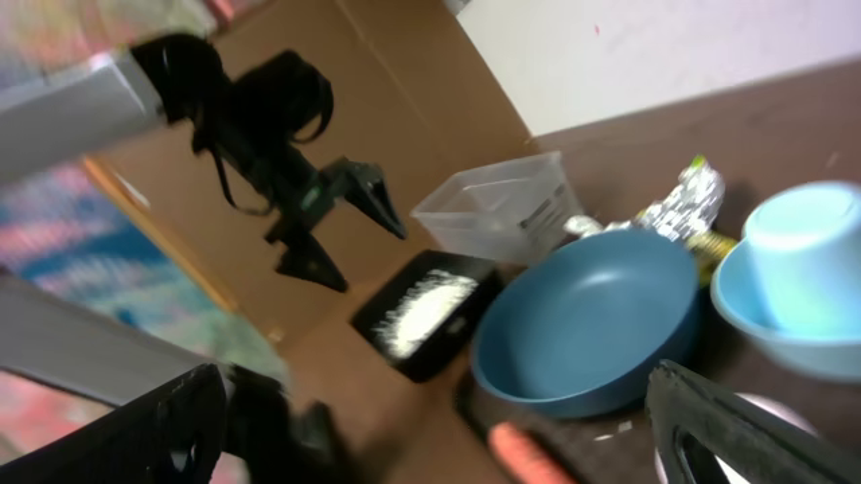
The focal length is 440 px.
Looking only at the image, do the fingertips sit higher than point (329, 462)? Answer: Yes.
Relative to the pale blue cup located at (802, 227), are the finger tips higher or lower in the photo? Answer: Lower.
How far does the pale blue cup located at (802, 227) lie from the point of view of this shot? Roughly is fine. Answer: 9 in.
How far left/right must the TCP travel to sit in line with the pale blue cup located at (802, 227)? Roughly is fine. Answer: Right by 8 in.
